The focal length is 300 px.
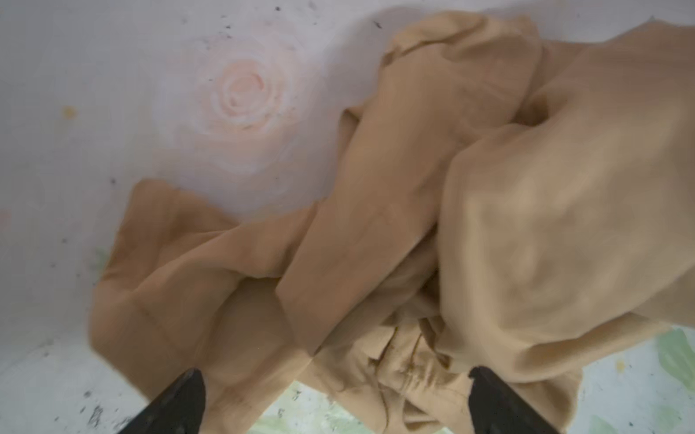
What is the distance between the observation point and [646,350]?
0.198 m

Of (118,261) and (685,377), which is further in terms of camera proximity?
(685,377)

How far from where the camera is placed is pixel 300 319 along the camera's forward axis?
111mm

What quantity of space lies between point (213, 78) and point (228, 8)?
3.9 cm

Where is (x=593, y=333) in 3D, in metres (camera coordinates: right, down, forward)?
(0.088, 0.039, 0.109)

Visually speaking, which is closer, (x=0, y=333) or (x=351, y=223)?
(x=351, y=223)

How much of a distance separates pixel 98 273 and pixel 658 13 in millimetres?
384

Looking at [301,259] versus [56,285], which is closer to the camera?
[301,259]

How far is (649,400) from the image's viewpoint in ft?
0.644

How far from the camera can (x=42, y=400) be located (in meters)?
0.138

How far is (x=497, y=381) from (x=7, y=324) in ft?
0.703

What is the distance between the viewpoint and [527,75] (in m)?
0.129

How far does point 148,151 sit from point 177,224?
0.041 m

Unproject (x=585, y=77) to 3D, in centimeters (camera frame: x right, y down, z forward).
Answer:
(8.0, -4.4, 10.2)

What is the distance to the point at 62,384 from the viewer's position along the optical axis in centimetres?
14.0

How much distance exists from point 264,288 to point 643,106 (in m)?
0.141

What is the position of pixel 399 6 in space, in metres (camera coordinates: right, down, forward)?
(0.031, -0.119, 0.181)

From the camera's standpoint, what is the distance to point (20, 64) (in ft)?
0.476

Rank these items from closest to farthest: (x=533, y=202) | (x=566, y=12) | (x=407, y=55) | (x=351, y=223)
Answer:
(x=533, y=202)
(x=351, y=223)
(x=407, y=55)
(x=566, y=12)

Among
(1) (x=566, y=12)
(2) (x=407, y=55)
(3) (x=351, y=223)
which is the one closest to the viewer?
(3) (x=351, y=223)

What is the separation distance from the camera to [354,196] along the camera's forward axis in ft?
0.375

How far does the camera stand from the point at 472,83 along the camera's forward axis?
122mm

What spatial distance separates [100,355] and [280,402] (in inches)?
3.59
